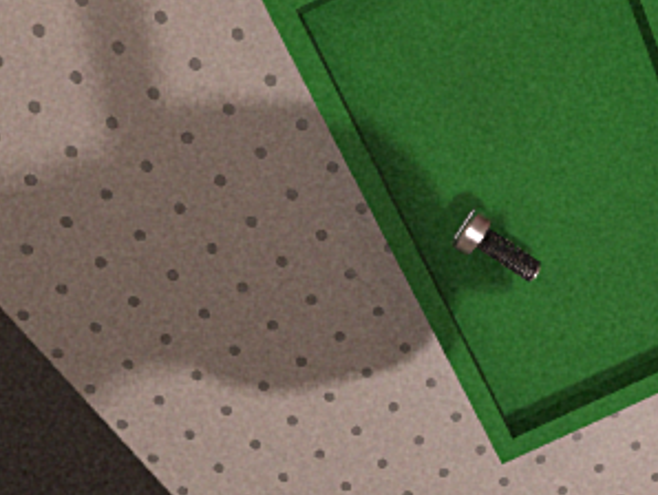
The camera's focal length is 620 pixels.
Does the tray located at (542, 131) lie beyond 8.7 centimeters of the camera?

Yes.

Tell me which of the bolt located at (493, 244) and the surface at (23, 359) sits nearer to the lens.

The bolt located at (493, 244).

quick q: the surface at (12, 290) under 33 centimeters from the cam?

Yes.

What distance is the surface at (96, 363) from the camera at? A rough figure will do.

23 centimeters.

